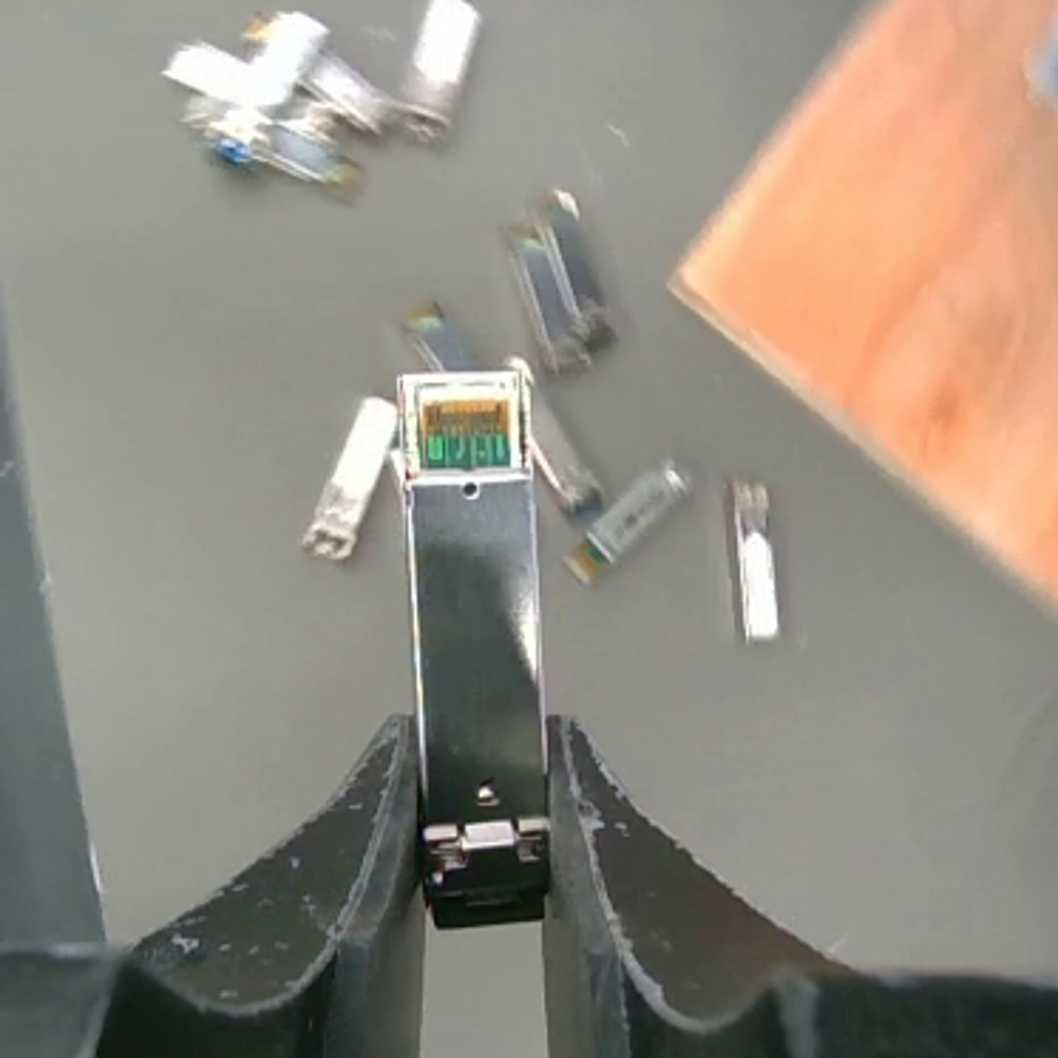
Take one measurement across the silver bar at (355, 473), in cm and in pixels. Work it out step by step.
Real size ~ 5.7 cm
Edges: (322, 558), (385, 400)
Size in pixels = sqrt((385 - 322)**2 + (558 - 400)**2) = 170 px
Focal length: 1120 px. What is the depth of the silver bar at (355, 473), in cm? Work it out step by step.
Depth = focal length * real size / size in pixels = 1120 * 5.7 / 170 = 37.6 cm
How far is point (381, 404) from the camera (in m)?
0.372
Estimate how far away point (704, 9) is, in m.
0.426
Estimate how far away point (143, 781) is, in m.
0.346
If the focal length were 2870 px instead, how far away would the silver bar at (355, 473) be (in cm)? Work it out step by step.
Depth = focal length * real size / size in pixels = 2870 * 5.7 / 170 = 96.2 cm
